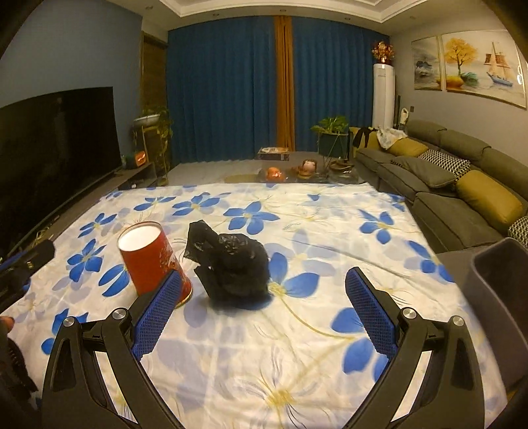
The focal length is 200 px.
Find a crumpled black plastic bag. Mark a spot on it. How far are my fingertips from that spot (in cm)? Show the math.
Where the fingertips would meet: pixel (264, 272), depth: about 12.9 cm
Crumpled black plastic bag: pixel (231, 267), depth: about 18.9 cm
Forward = object depth - fingertip depth = 18.9 - 12.9 = 6.0 cm
Right of the fingertips: about -3.1 cm
Down from the fingertips: about 1.3 cm
Total distance = sqrt(forward^2 + right^2 + down^2) = sqrt(6.0^2 + (-3.1)^2 + 1.3^2) = 6.9 cm
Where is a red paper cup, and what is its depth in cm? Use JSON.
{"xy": [152, 261], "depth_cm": 17.0}
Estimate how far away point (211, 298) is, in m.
0.207
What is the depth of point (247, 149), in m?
3.092
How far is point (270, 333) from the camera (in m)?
0.176
